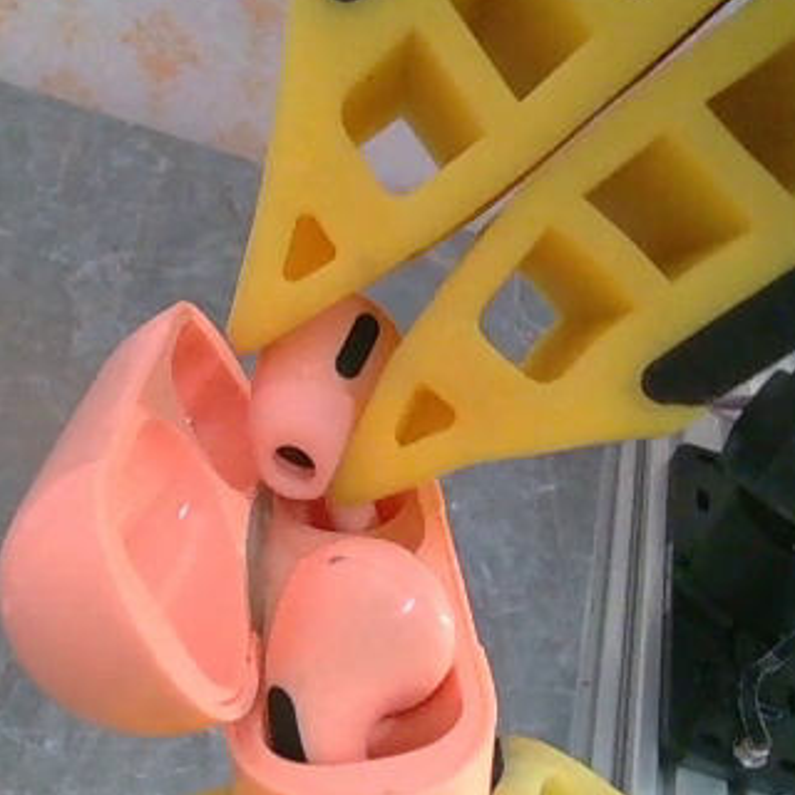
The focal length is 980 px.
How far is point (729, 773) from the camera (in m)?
0.400
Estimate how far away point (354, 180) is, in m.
0.087
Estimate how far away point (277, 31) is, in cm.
67.1
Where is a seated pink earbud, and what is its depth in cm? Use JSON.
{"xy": [363, 622], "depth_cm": 7.4}
